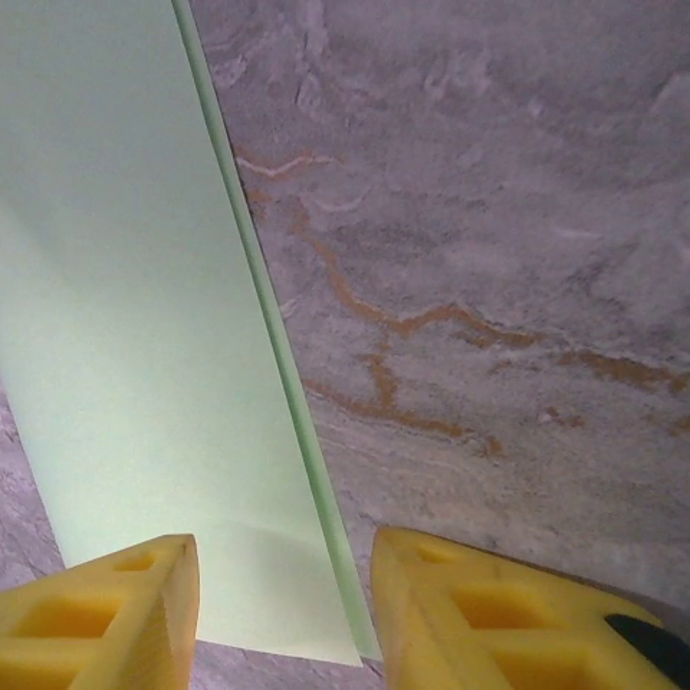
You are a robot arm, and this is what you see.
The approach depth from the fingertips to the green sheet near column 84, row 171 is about 4 centimetres.
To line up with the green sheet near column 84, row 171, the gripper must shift left.
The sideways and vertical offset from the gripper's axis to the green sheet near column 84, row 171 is 4 centimetres to the left and 6 centimetres up.
